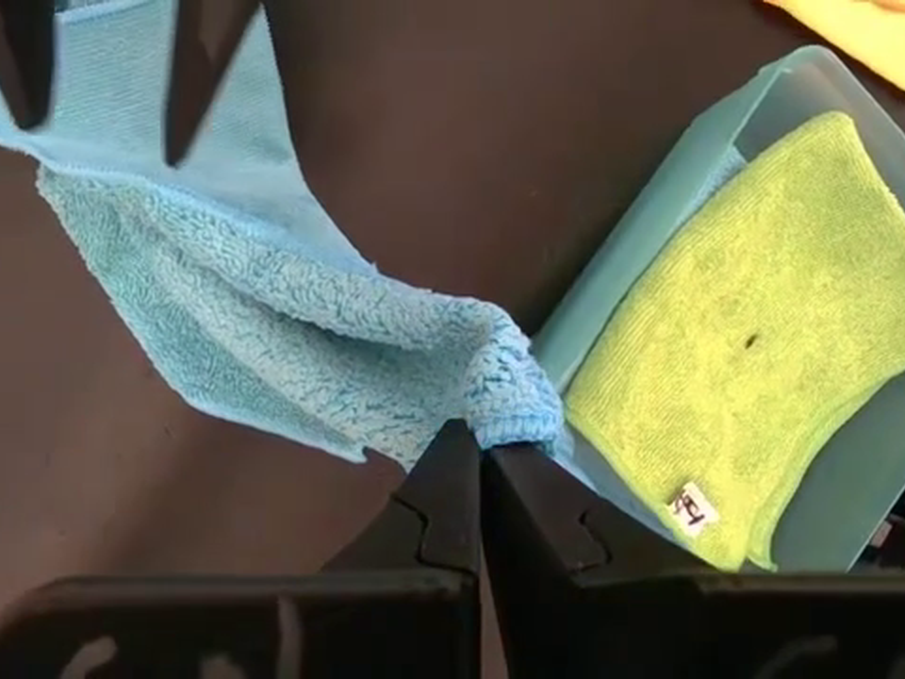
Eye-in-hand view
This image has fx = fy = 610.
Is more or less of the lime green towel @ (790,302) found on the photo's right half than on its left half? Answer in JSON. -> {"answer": "more"}
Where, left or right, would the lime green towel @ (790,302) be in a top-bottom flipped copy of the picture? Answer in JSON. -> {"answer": "right"}
